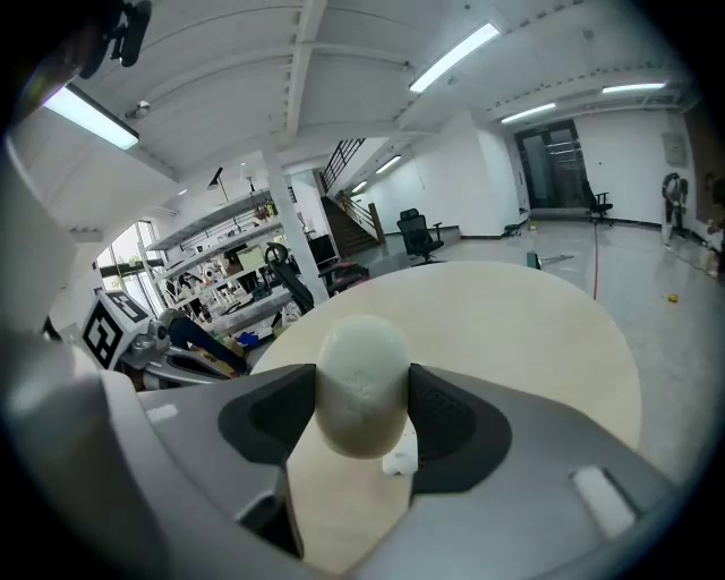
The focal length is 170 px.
Of the surface at [500, 259] and the surface at [449, 232], the shallower in depth is the surface at [500, 259].
In camera coordinates, the surface at [295, 286] has a depth of 1.14 meters.
Depth comparison of the surface at [249, 282] and the surface at [515, 249]: the farther is the surface at [249, 282].
The distance between the lens and the surface at [480, 237] is 3.52 meters.
In the real scene, the surface at [249, 282] and the surface at [500, 259] are separated by 4.65 meters, point to point.
The estimated depth of the surface at [477, 171] from the camera is 2.86 meters.
From the surface at [515, 249] to the surface at [449, 232] it is 1.82 meters.
